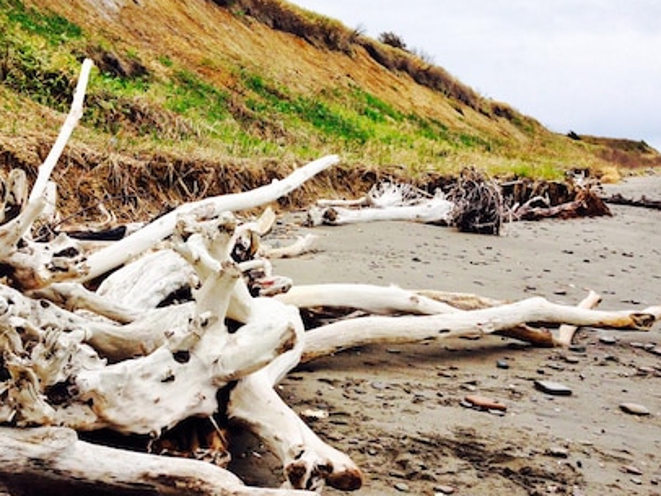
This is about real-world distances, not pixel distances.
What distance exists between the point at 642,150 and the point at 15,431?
76289 mm

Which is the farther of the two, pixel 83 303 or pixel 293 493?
pixel 83 303

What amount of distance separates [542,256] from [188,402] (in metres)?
7.37

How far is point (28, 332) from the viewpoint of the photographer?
2.36 m

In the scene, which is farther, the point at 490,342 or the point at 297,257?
the point at 297,257

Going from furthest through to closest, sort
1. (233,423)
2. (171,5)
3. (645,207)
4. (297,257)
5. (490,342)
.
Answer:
(171,5) > (645,207) > (297,257) > (490,342) > (233,423)

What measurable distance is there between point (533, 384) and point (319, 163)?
234 centimetres

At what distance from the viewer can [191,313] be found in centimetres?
322

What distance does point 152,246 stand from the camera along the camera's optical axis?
430cm

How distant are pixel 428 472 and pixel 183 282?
1643 mm

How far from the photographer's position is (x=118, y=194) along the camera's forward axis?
28.9 ft

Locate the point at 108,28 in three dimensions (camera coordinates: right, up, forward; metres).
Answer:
(-5.69, 5.61, 18.04)

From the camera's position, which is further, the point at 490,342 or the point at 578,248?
the point at 578,248

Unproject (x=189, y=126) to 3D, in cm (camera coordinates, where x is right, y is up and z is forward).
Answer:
(-253, 218, 1266)

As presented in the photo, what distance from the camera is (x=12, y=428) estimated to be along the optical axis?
2.16 m

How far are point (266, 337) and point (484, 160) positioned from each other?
731 inches

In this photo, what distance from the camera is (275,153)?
13.0 m

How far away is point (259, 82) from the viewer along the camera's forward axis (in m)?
21.0

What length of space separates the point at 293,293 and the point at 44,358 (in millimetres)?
2672

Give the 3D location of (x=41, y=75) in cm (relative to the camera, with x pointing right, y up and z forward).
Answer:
(-493, 295, 1189)

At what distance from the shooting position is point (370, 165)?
46.6 feet

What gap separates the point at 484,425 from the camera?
3734 mm

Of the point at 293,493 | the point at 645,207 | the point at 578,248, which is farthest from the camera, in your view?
the point at 645,207
